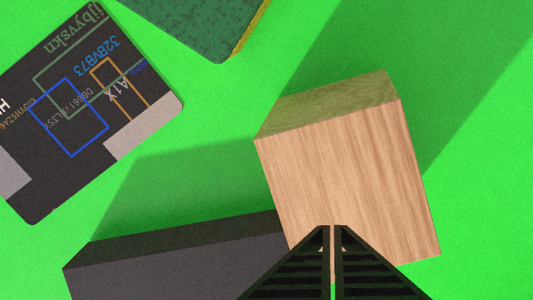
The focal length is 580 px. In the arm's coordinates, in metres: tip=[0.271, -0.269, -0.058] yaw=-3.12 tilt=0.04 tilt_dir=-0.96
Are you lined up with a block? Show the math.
Block: at (348, 168)
Going straight down, the gripper lands at: (333, 192)
Offset right in the image ≈ 0.005 m
Offset up in the image ≈ 0.007 m
Image right, in the arm's axes = (cos(yaw), sin(yaw)) = (cos(-3.12), sin(-3.12)) = (-1.000, -0.022)
Image up, in the arm's axes = (-sin(yaw), cos(yaw)) = (0.022, -1.000)
Move = offset right · image right + offset up · image up = 0.005 · (-1.000, -0.022) + 0.007 · (0.022, -1.000) = (-0.005, -0.007) m
Target = tip + move = (0.271, -0.269) + (-0.005, -0.007) = (0.266, -0.276) m
Length of the move = √((-0.005)² + (-0.007)²) = 0.009 m
Lined up (within 0.02 m)? 0.009 < 0.02, so yes
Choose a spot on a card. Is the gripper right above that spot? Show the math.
Card: at (64, 114)
Going straight down, the gripper lands at: (333, 192)
Offset right in the image ≈ -0.109 m
Offset up in the image ≈ 0.010 m
Image right, in the arm's axes = (cos(yaw), sin(yaw)) = (cos(-3.12), sin(-3.12)) = (-1.000, -0.022)
Image up, in the arm's axes = (-sin(yaw), cos(yaw)) = (0.022, -1.000)
Move = offset right · image right + offset up · image up = -0.109 · (-1.000, -0.022) + 0.010 · (0.022, -1.000) = (0.109, -0.008) m
Target = tip + move = (0.271, -0.269) + (0.109, -0.008) = (0.380, -0.277) m
Length of the move = √(0.109² + (-0.008)²) = 0.109 m
Lined up (within 0.02 m)? 0.109 ≥ 0.02, so no
